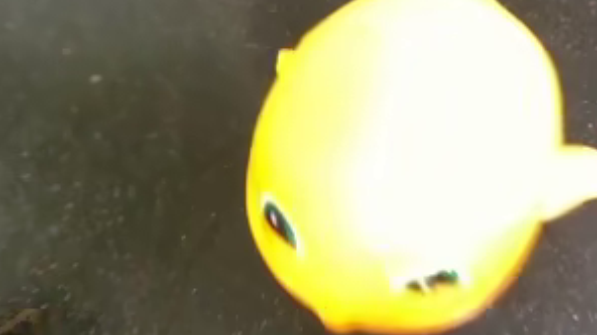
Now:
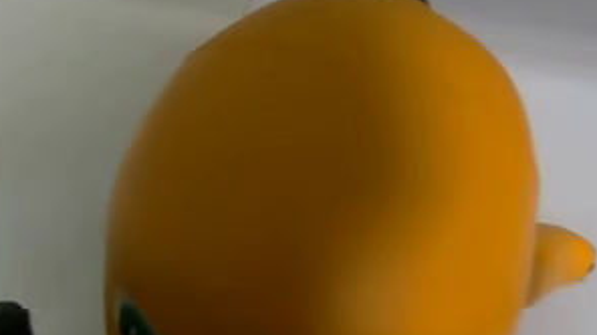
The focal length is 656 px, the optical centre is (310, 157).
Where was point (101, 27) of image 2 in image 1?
out of view
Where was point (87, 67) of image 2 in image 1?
out of view
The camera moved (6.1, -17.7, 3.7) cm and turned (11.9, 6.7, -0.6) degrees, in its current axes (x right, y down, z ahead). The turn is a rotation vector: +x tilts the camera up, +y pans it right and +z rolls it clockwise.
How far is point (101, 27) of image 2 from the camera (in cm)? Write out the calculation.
Same point in image 1: out of view, so can't triangulate
Estimated depth ≈ 25.3 cm
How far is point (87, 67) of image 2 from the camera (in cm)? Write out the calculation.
Same point in image 1: out of view, so can't triangulate
Estimated depth ≈ 24.5 cm
